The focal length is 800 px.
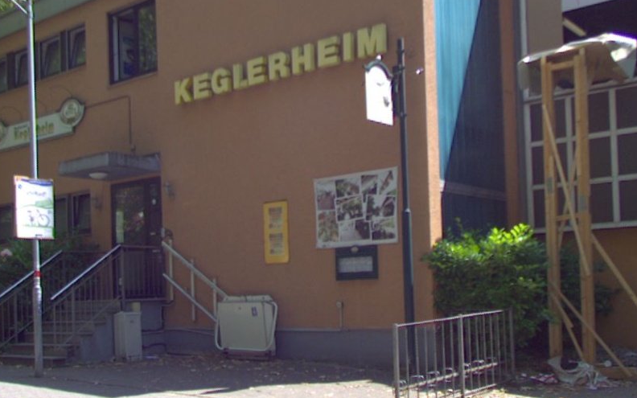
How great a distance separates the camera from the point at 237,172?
1382cm

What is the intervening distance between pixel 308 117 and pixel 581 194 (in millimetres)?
4216

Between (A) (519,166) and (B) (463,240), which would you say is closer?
(B) (463,240)

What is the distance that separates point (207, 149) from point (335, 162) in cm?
277

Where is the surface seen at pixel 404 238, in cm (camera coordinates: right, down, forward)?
(123, 56, 1183)

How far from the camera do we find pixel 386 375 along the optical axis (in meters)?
11.8

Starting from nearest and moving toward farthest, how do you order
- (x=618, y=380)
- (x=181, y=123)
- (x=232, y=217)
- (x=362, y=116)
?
(x=618, y=380)
(x=362, y=116)
(x=232, y=217)
(x=181, y=123)

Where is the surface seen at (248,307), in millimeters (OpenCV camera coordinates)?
(-1146, 1735, 13080)

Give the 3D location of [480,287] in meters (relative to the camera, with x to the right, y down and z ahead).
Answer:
(2.21, 1.20, 11.32)

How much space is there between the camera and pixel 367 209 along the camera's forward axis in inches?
483

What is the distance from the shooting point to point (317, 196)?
12803 millimetres

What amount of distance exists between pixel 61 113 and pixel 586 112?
10353 millimetres

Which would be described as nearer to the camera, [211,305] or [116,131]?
[211,305]

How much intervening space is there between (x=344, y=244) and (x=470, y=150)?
348cm

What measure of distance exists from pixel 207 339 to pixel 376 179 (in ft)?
14.0

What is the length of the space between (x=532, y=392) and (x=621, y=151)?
4691 millimetres

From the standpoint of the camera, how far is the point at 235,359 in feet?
43.1

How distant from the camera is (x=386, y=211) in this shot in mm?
12025

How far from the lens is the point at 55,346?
43.3 ft

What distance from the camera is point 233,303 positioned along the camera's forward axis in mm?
13678

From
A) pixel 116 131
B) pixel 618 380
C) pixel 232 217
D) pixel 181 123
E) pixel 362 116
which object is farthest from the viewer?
pixel 116 131

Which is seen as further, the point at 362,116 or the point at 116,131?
the point at 116,131

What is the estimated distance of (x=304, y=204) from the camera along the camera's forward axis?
12941 mm
